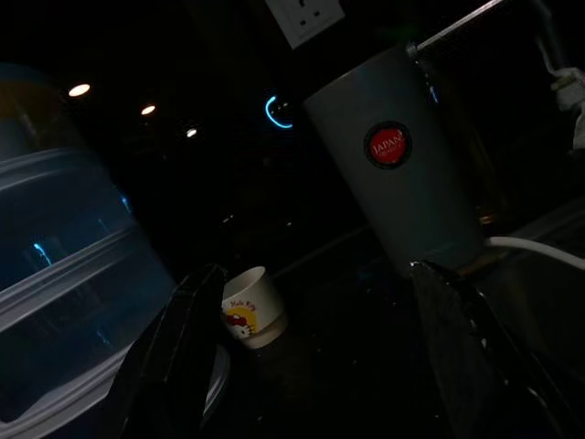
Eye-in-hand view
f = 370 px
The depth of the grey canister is 39 centimeters.
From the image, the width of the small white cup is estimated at 8 centimeters.
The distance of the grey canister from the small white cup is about 25 centimeters.
